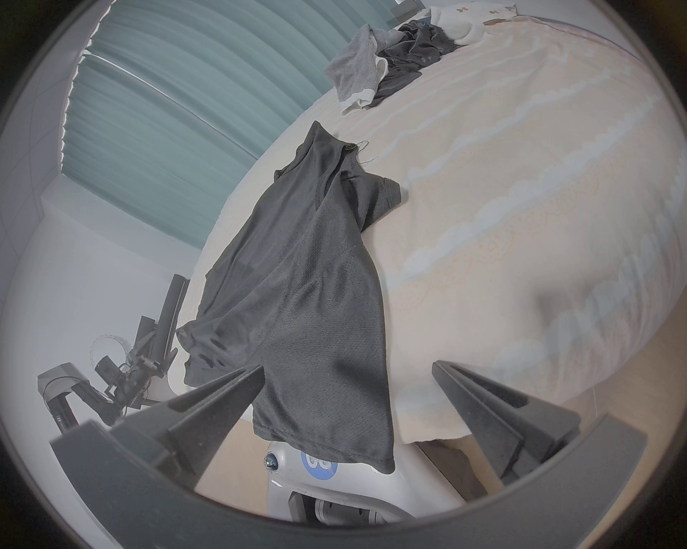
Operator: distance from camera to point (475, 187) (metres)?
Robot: Roughly 0.106 m from the viewpoint.
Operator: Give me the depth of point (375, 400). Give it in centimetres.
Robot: I'd say 9.9 cm.
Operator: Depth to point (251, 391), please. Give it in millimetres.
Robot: About 78 mm.
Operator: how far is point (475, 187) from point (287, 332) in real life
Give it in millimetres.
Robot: Around 196 mm, point to point.
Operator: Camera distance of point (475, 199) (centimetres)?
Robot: Looks like 10.4 cm.
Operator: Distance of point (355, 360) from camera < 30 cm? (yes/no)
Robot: yes
